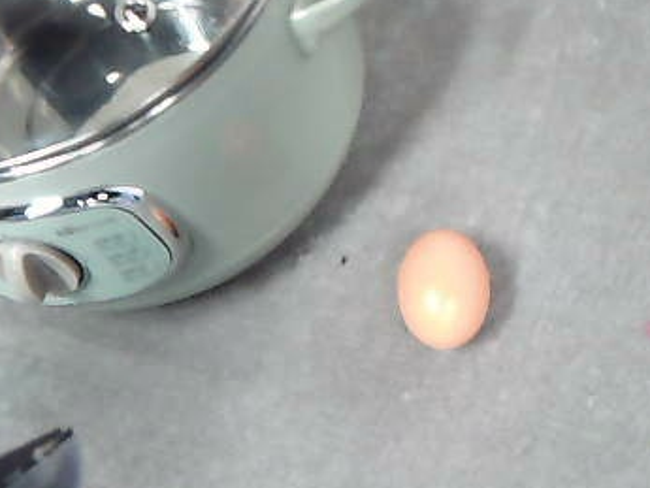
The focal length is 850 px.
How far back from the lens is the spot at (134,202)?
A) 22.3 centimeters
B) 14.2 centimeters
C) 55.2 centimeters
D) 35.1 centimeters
D) 35.1 centimeters
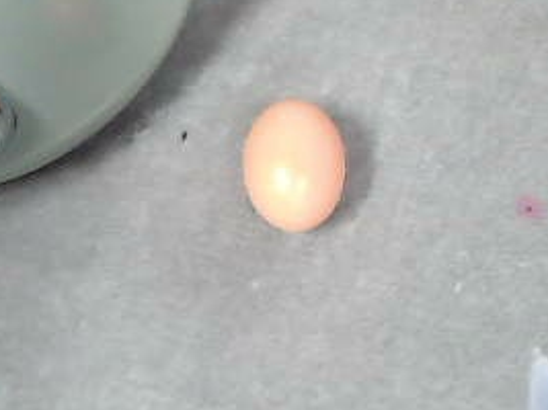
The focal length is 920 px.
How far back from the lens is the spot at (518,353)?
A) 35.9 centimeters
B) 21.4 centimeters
A) 35.9 centimeters
